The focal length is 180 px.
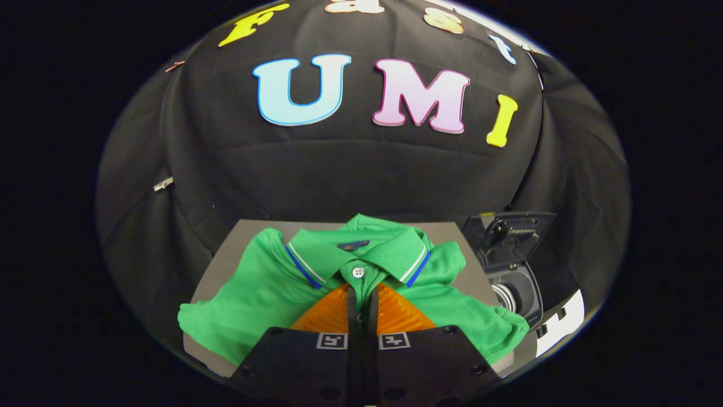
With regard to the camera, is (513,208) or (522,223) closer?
(522,223)

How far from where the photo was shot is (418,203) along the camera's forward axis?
85.5 centimetres

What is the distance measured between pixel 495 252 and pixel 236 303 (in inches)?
22.52

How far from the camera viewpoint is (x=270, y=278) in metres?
0.150

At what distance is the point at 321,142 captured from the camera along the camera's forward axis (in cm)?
62.0

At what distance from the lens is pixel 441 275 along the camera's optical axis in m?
0.156

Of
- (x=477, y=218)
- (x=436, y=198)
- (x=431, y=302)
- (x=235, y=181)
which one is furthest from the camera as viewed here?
(x=436, y=198)

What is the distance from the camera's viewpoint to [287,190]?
729mm

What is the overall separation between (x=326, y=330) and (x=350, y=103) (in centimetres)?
68.2

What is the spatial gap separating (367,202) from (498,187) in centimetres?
73.7

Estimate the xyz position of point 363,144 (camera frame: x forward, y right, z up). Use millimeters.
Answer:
(654, -10, 283)

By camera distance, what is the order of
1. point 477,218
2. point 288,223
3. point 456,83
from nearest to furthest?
1. point 288,223
2. point 477,218
3. point 456,83

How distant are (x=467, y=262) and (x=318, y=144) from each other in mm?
627

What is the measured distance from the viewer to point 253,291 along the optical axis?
13.2cm

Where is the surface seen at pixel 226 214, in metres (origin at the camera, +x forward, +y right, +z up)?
(0.748, -0.707, -0.020)

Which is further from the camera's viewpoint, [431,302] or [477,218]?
[477,218]

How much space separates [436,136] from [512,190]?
2.189 ft

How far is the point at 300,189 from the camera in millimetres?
735

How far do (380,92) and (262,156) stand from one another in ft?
1.687

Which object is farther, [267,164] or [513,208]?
[513,208]

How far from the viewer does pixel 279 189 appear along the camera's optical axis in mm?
720

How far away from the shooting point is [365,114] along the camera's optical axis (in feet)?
1.884

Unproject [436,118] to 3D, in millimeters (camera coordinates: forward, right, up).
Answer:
(596, 274, 411)
